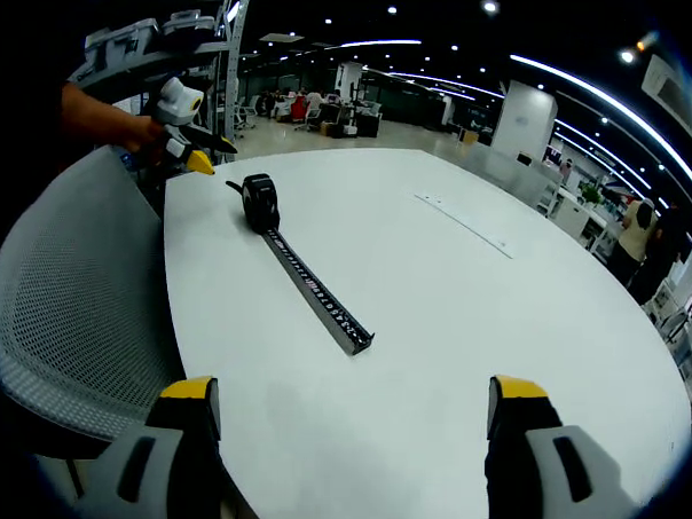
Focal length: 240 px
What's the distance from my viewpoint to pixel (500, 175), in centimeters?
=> Approximately 96.0 cm.
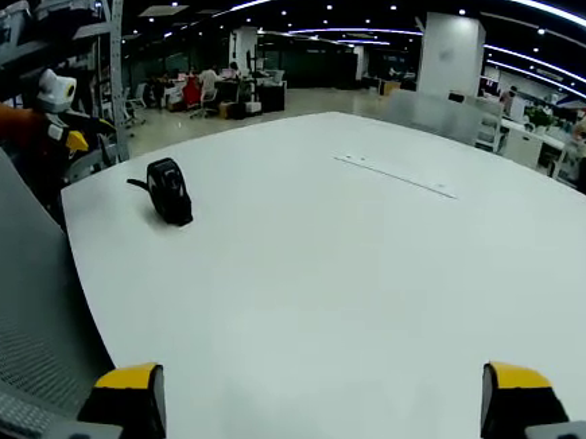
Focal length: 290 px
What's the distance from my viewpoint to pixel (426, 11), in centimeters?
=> Approximately 458.3 cm.
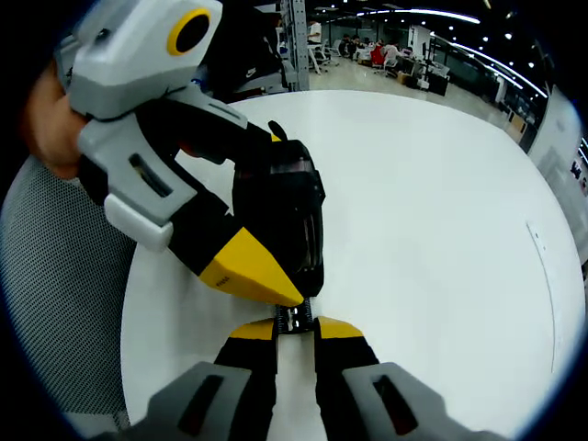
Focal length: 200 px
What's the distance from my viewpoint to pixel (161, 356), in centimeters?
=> Approximately 10.6 cm.
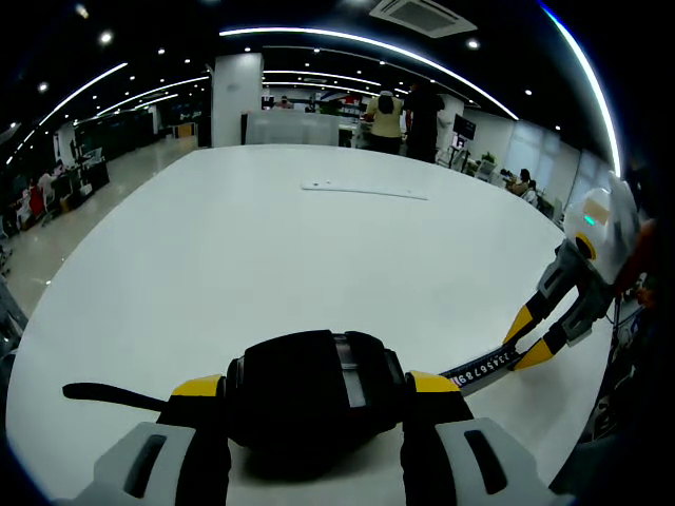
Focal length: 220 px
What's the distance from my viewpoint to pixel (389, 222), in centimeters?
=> Approximately 35.1 cm.
